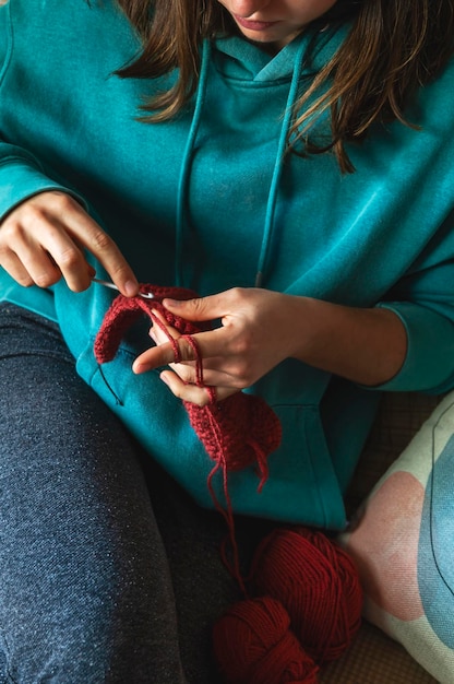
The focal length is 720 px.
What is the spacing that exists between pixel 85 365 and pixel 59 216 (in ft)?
0.74

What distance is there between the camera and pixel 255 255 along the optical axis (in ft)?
2.95

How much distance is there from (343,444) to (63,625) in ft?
1.49

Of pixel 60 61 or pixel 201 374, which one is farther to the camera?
pixel 60 61

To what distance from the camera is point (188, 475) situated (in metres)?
0.89

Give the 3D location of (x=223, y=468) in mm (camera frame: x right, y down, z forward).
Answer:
(-4, 146, 836)

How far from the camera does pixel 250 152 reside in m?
0.85

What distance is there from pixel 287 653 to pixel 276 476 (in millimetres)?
208

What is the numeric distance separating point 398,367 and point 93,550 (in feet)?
1.38

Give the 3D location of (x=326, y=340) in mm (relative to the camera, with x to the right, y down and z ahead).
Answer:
(114, -2, 826)

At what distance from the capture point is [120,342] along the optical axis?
0.84 m

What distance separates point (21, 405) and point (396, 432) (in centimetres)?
54

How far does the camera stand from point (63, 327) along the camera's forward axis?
922 mm

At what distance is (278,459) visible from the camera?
92 cm

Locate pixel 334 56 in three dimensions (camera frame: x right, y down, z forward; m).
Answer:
(0.12, -0.31, 0.78)

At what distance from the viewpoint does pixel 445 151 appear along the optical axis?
824 millimetres

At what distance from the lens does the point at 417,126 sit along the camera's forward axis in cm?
81

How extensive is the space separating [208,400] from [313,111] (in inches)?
13.4

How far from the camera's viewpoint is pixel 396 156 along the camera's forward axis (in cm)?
83

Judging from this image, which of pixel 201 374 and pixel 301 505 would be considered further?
pixel 301 505

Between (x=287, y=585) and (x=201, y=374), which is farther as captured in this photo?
(x=287, y=585)
